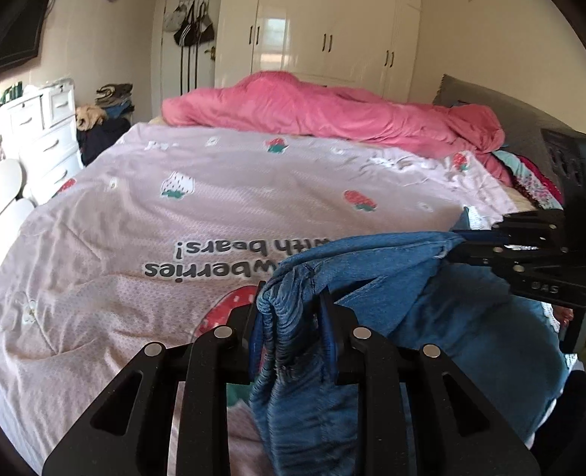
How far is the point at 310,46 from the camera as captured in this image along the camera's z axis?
1.865 m

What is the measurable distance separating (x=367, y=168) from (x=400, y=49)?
276.6 centimetres

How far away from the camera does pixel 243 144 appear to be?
19.24 inches

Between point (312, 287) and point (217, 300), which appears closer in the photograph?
point (312, 287)

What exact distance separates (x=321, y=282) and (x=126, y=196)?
1.098ft

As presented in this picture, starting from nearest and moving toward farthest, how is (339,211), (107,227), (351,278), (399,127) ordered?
(351,278) < (107,227) < (339,211) < (399,127)

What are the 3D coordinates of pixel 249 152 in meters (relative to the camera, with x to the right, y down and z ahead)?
(-0.092, -0.182, 0.464)

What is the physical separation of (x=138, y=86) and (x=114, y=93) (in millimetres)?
972

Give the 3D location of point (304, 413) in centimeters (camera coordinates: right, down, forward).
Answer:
(0.8, 11.8, 12.3)

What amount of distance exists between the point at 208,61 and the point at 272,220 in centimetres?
313.2

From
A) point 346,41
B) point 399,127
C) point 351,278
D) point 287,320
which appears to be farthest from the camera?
point 346,41

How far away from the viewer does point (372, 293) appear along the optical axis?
0.425ft

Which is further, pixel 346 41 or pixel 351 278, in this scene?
pixel 346 41

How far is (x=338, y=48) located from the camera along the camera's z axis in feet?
6.215

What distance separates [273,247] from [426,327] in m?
0.184

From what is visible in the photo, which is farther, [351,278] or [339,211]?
[339,211]

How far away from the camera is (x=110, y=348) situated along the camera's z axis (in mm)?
135

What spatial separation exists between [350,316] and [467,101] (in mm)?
2243

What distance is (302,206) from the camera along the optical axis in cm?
33.3

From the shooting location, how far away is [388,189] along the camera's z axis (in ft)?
1.420

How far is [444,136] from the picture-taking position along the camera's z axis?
801 mm

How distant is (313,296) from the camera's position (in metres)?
0.108

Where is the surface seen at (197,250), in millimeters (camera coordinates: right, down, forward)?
(-105, 15, 239)
